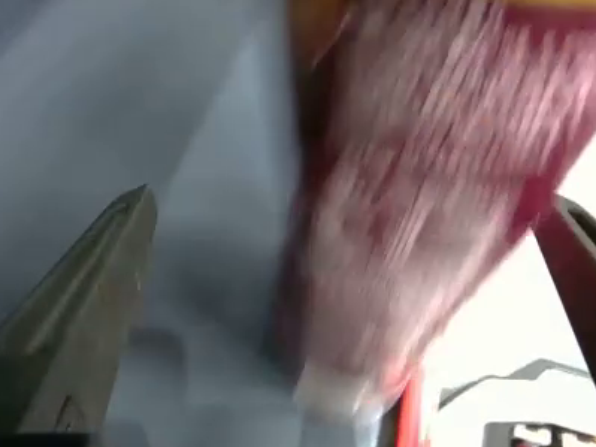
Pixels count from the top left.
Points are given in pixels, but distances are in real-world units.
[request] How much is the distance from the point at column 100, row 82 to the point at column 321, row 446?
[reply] about 26.4cm
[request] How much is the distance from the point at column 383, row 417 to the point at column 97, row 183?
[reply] about 19.8cm
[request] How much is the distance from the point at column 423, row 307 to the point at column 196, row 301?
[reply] about 13.9cm
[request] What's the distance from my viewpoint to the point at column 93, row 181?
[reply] about 28.6cm
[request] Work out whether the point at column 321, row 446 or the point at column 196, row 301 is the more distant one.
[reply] the point at column 196, row 301
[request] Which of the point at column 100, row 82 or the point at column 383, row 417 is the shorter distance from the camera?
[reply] the point at column 383, row 417
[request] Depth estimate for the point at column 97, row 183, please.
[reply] about 28.5cm
